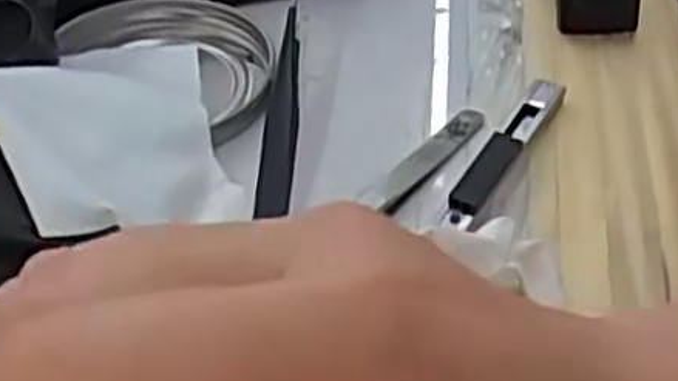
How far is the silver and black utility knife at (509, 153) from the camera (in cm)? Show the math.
Opposite edges: (553, 81), (451, 225)
Real span across the line of sight ~ 5.6 cm
Apparent span = sqrt((553 - 451)**2 + (225 - 81)**2) = 176 px
Focal length ~ 1060 px
Distance from the camera = focal length * real span / apparent span = 1060 * 5.6 / 176 = 33.7 cm
